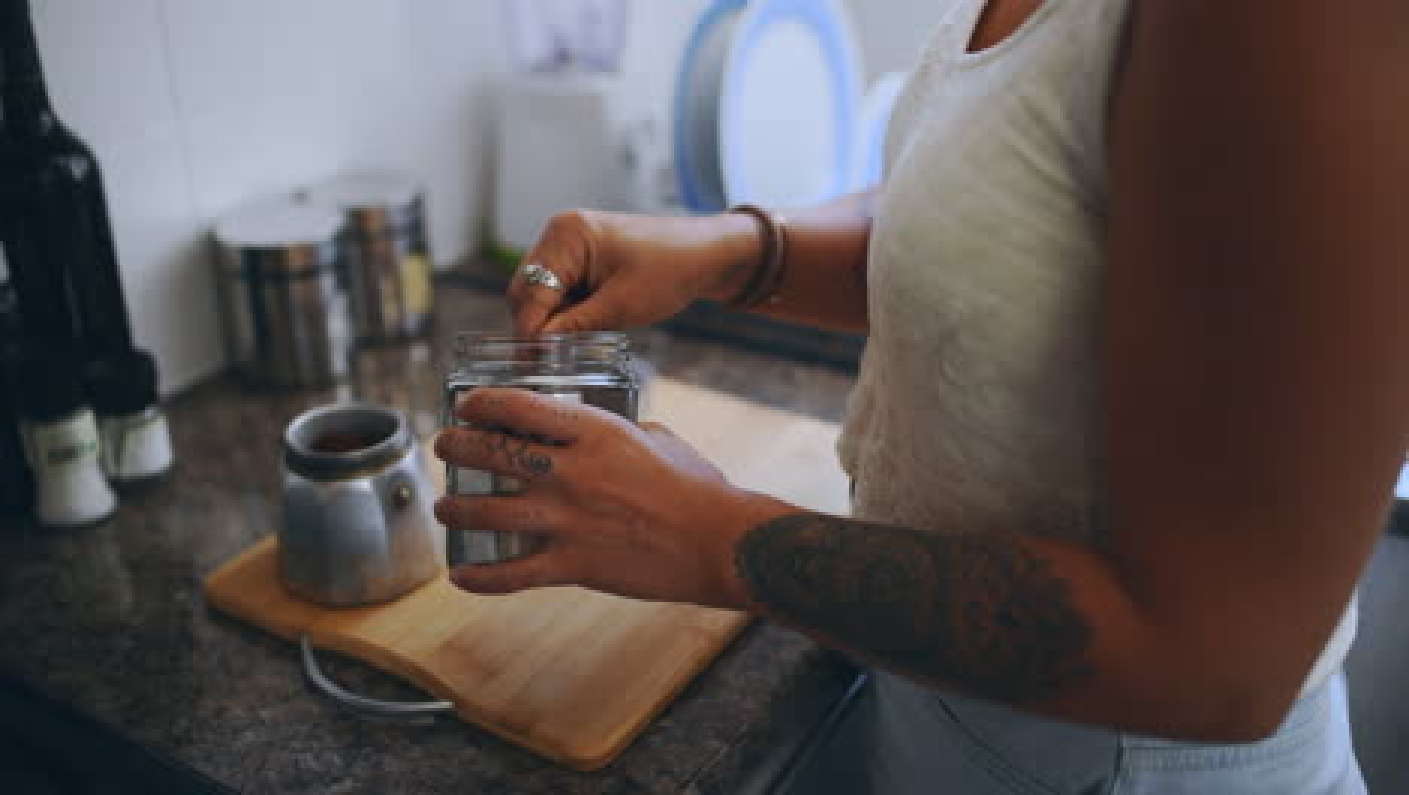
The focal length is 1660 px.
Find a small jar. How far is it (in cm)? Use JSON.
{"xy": [540, 374], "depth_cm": 81.6}
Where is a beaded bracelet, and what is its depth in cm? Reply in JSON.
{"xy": [769, 257], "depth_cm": 98.9}
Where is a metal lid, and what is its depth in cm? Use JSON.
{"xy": [278, 227], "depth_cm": 122.2}
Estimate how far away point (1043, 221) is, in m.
0.677
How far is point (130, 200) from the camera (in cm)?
117.2
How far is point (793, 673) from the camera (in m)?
0.923
